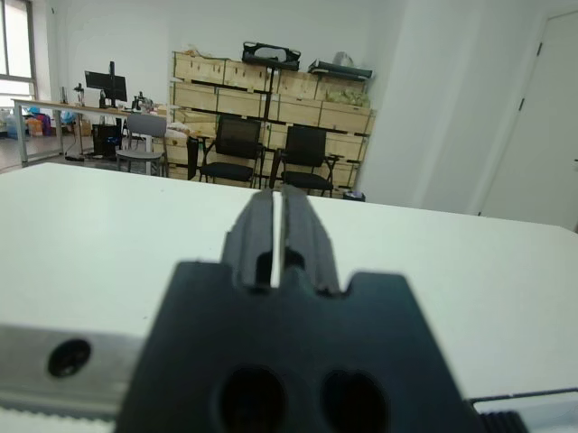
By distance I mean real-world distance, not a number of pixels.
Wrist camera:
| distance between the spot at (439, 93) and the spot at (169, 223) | 286.1 cm. |
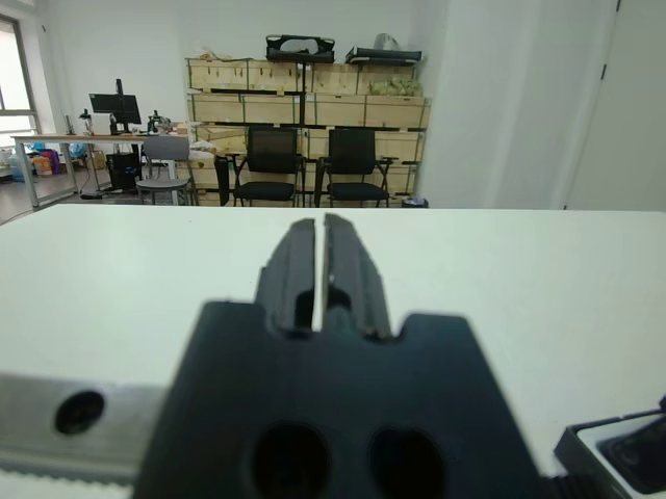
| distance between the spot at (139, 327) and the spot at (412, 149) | 308.1 cm. |
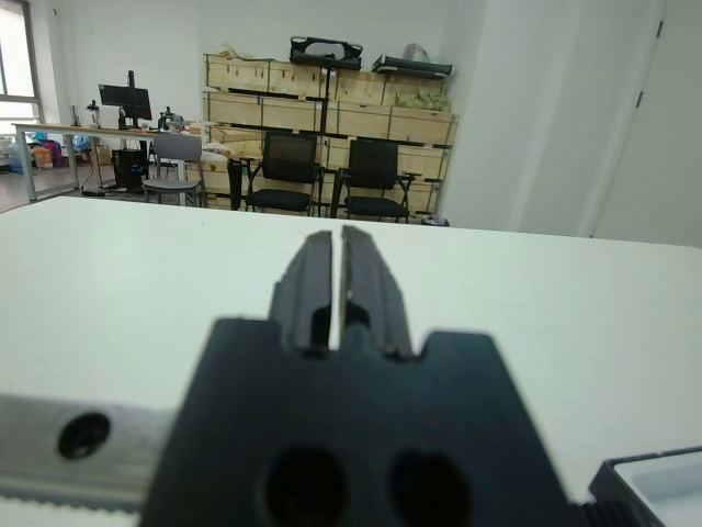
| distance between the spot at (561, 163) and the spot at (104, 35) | 451.3 cm. |
